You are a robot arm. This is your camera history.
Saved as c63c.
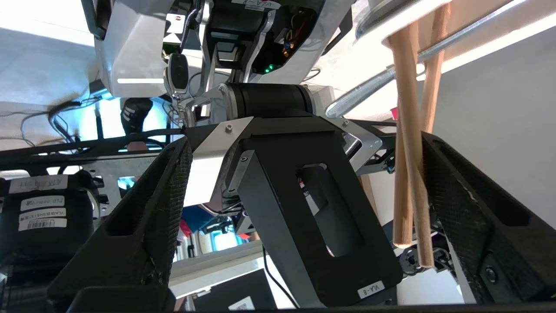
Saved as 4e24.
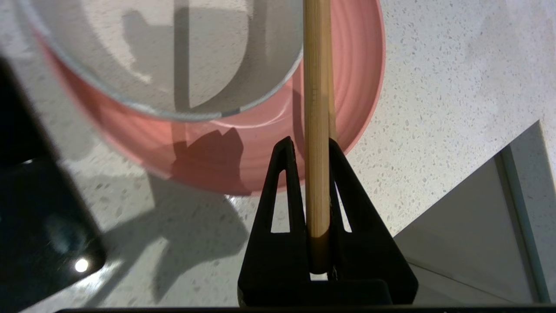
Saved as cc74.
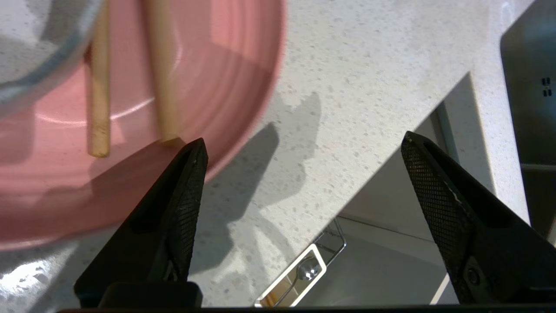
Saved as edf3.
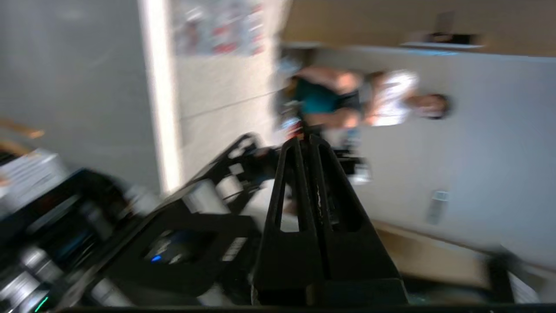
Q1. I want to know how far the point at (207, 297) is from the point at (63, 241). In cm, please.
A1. They're about 56.4 centimeters apart.

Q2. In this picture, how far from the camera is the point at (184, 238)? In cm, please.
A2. About 46.6 centimeters.

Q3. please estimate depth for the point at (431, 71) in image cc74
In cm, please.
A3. The camera is 27.4 centimeters from the point at (431, 71) in image cc74.

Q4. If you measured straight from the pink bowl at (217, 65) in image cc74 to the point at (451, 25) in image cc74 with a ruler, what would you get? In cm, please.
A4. Close to 27.3 centimeters.

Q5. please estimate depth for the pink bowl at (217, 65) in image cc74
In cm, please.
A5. Somewhere near 14.8 centimeters.

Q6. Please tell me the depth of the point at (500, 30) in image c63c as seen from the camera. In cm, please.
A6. About 12.1 centimeters.

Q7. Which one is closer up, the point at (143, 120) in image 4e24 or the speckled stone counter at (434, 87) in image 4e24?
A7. The closer one is the point at (143, 120) in image 4e24.

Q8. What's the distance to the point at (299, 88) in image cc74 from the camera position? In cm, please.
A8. The camera is 18.3 centimeters from the point at (299, 88) in image cc74.

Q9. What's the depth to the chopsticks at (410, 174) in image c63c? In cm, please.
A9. Roughly 10.7 centimeters.

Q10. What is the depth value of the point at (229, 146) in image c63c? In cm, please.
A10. The depth is 38.9 centimeters.

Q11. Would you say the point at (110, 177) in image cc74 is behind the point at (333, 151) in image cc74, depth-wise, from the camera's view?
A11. no

